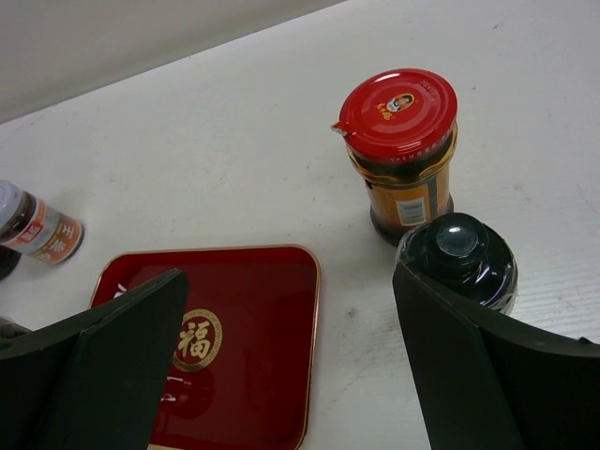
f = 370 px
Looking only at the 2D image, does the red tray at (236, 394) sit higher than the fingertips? no
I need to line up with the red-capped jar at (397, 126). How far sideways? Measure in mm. 58 millimetres right
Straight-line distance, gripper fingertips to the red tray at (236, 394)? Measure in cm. 19.2 centimetres
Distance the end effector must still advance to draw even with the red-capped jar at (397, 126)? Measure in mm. 91 millimetres
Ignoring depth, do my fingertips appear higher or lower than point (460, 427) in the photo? higher
